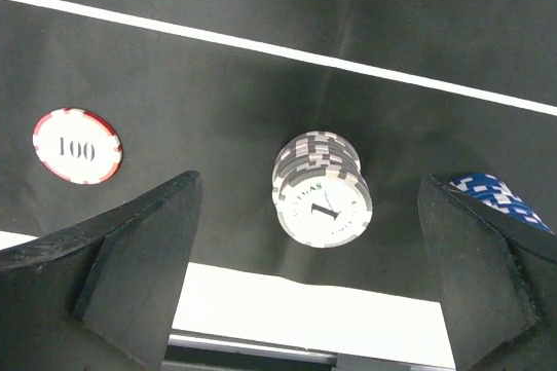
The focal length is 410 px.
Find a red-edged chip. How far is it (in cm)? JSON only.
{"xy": [77, 145], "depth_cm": 19.1}
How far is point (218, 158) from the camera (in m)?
0.197
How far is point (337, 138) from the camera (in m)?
0.189
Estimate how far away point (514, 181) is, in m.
0.203
